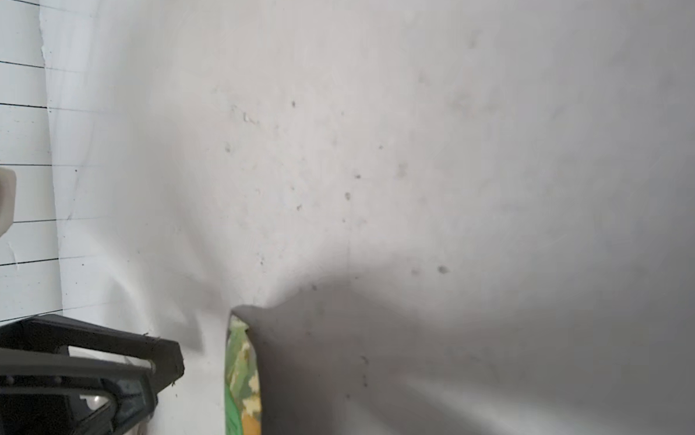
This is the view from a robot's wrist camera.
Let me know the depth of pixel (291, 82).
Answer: 11.7 centimeters
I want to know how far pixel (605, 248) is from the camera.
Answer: 7.1 centimeters
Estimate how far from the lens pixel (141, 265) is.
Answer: 22.8 centimeters
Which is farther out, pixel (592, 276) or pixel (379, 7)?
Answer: pixel (379, 7)
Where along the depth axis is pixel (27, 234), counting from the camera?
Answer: 52.2 centimeters
